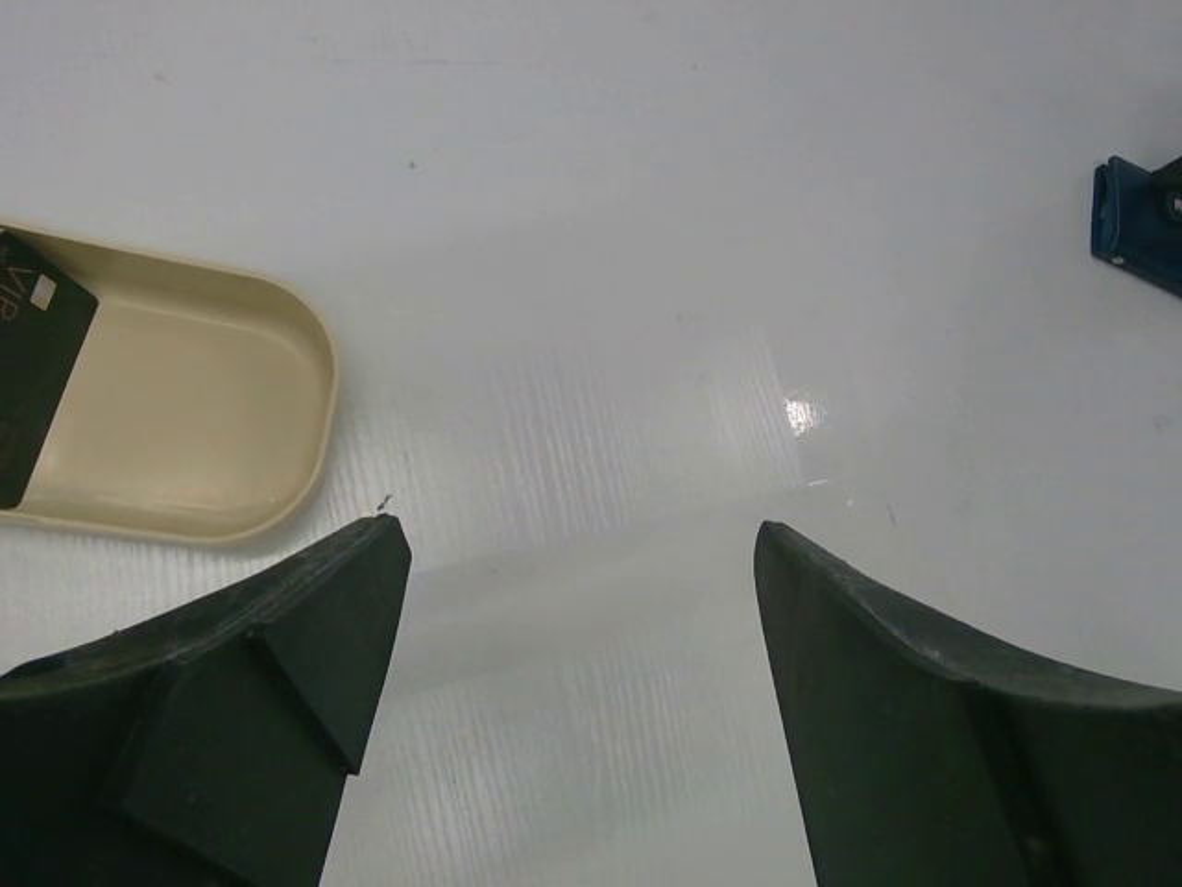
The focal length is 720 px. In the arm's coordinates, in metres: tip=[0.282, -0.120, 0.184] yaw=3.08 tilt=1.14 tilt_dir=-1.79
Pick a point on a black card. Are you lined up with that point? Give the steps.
Black card: pixel (47, 313)
Where the gripper would land if lowered vertically: (463, 568)
Gap right in the picture ~ -0.159 m
Gap up in the picture ~ 0.085 m
Picture right, in the arm's axes = (cos(yaw), sin(yaw)) = (cos(3.08), sin(3.08)) = (-0.998, 0.062)
Picture up, in the arm's axes = (-sin(yaw), cos(yaw)) = (-0.062, -0.998)
Move = gap right * picture right + gap up * picture up = -0.159 * (-0.998, 0.062) + 0.085 * (-0.062, -0.998) = (0.153, -0.095) m
Target = tip + move = (0.282, -0.120) + (0.153, -0.095) = (0.435, -0.215) m
Length of the move = sqrt(0.153**2 + (-0.095)**2) = 0.180 m
Lined up (within 0.02 m)? 0.180 >= 0.02, so no
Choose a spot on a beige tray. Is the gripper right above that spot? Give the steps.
Beige tray: pixel (194, 414)
Where the gripper would land if lowered vertically: (463, 568)
Gap right in the picture ~ -0.112 m
Gap up in the picture ~ 0.058 m
Picture right, in the arm's axes = (cos(yaw), sin(yaw)) = (cos(3.08), sin(3.08)) = (-0.998, 0.062)
Picture up, in the arm's axes = (-sin(yaw), cos(yaw)) = (-0.062, -0.998)
Move = gap right * picture right + gap up * picture up = -0.112 * (-0.998, 0.062) + 0.058 * (-0.062, -0.998) = (0.108, -0.065) m
Target = tip + move = (0.282, -0.120) + (0.108, -0.065) = (0.390, -0.185) m
Length of the move = sqrt(0.108**2 + (-0.065)**2) = 0.126 m
Lined up (within 0.02 m)? 0.126 >= 0.02, so no
